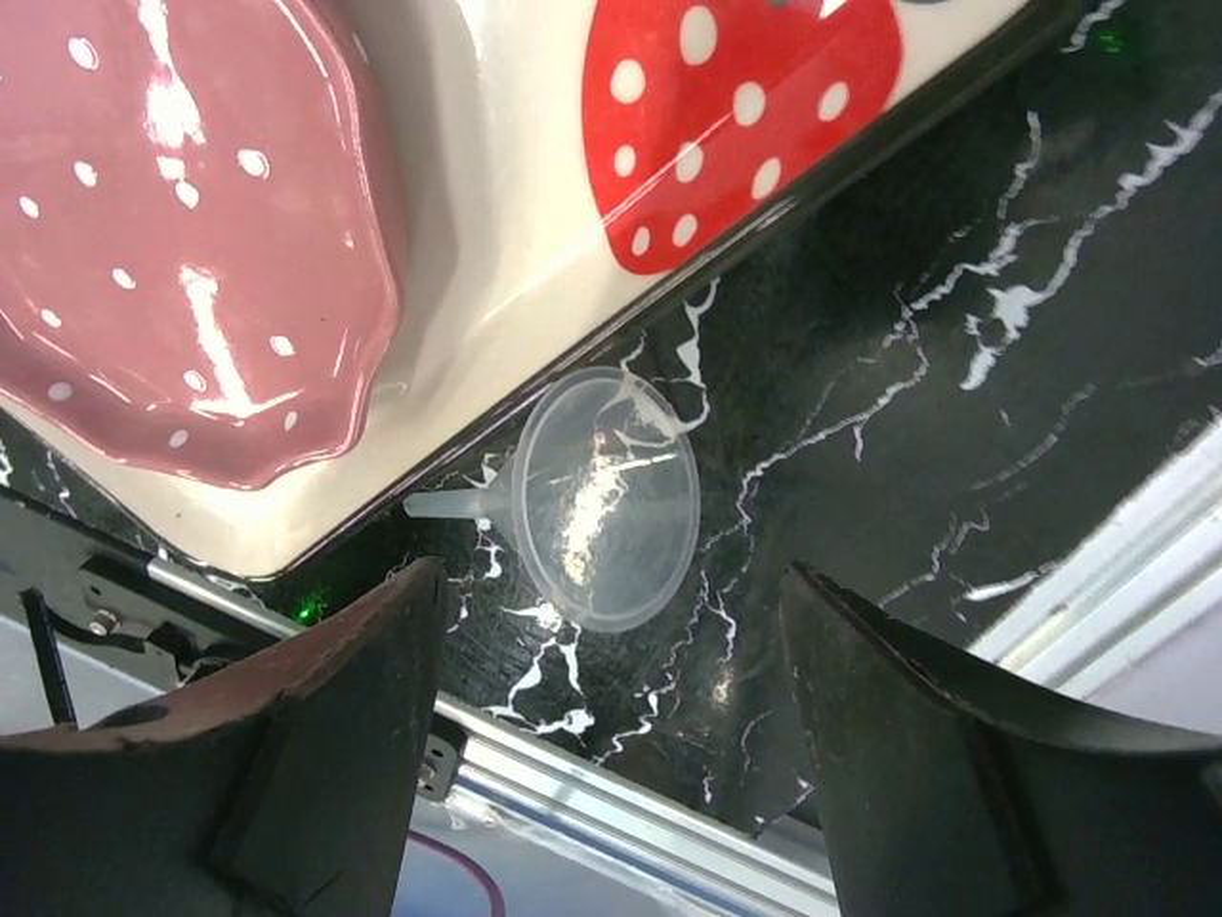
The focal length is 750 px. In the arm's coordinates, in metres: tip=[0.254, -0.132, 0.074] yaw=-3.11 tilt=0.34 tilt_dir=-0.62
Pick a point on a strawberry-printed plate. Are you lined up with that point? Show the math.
Strawberry-printed plate: at (600, 148)
Spot straight below the gripper: (678, 393)
Gap right in the picture ≈ -0.019 m
Gap up in the picture ≈ 0.063 m
Picture right, in the arm's axes = (cos(yaw), sin(yaw)) = (cos(-3.11), sin(-3.11)) = (-1.000, -0.032)
Picture up, in the arm's axes = (-sin(yaw), cos(yaw)) = (0.032, -1.000)
Move = gap right * picture right + gap up * picture up = -0.019 * (-1.000, -0.032) + 0.063 * (0.032, -1.000) = (0.021, -0.062) m
Goal = tip + move = (0.254, -0.132) + (0.021, -0.062) = (0.275, -0.194) m
Length of the move = sqrt(0.021^2 + (-0.062)^2) = 0.065 m
Lined up (within 0.02 m)? 0.065 >= 0.02, so no
